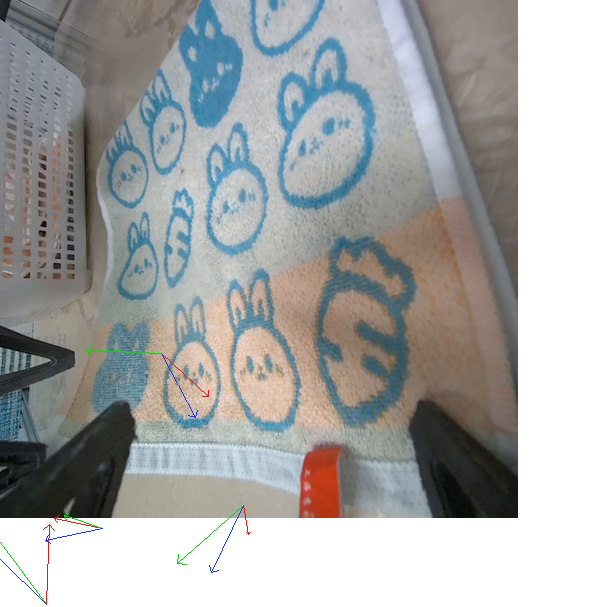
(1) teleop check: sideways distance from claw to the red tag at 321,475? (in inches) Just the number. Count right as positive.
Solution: 0.7
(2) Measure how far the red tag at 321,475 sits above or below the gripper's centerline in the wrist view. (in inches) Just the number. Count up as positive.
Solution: -1.1
